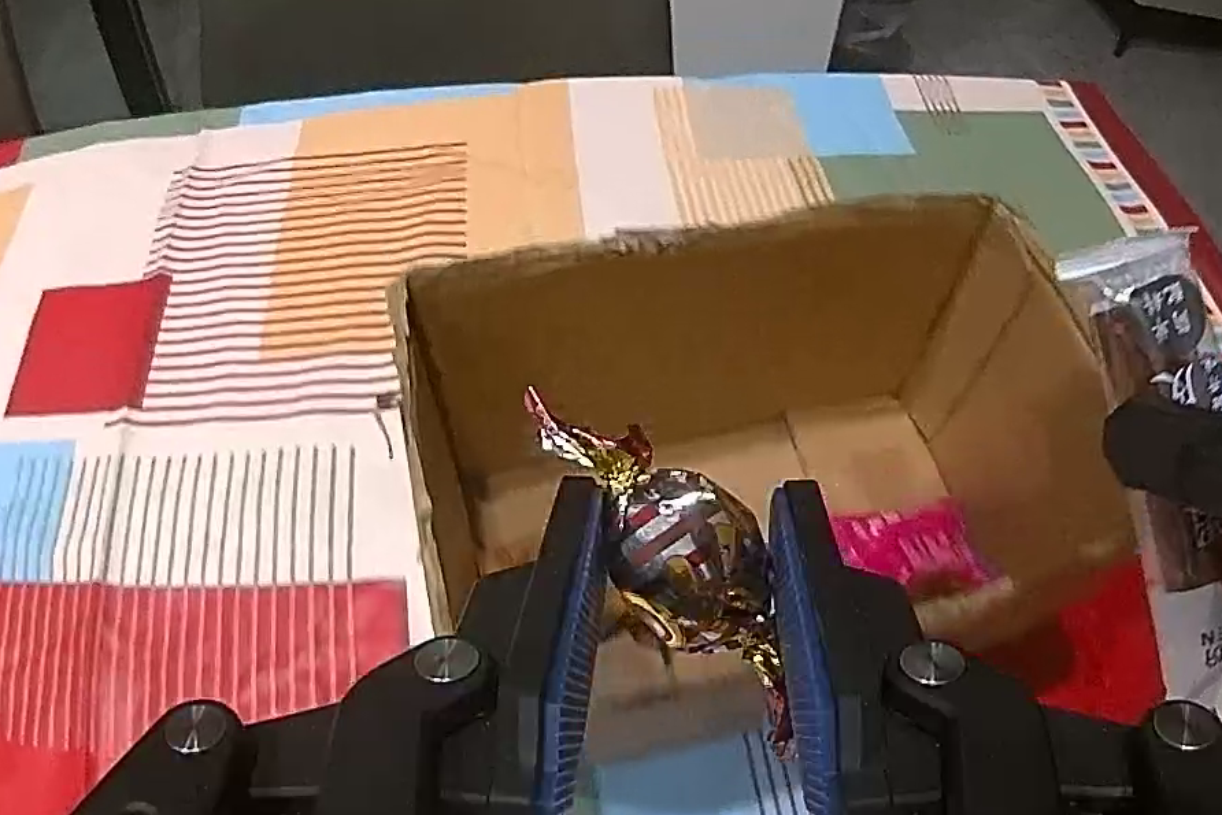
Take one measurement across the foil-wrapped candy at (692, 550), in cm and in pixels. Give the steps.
Actual size ≈ 2.2 cm
Edge pixels: (616, 590), (754, 518)
Size in the image = sqrt((754 - 616)^2 + (590 - 518)^2) = 156 px
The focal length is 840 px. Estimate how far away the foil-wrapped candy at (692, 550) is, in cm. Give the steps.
Distance = focal length * actual size / size in the image = 840 * 2.2 / 156 = 11.8 cm
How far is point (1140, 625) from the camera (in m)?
0.356
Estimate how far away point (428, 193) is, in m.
0.501
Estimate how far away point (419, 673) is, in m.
0.075
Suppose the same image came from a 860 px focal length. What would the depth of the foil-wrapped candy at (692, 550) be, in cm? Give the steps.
Distance = focal length * actual size / size in the image = 860 * 2.2 / 156 = 12.1 cm
